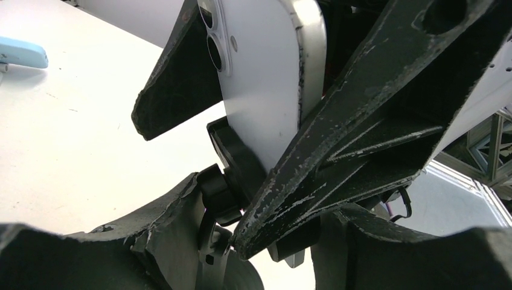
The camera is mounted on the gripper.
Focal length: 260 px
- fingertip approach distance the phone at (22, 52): 24.3 centimeters
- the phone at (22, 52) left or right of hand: Left
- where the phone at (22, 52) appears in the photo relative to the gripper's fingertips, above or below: Above
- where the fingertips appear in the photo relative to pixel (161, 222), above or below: Above
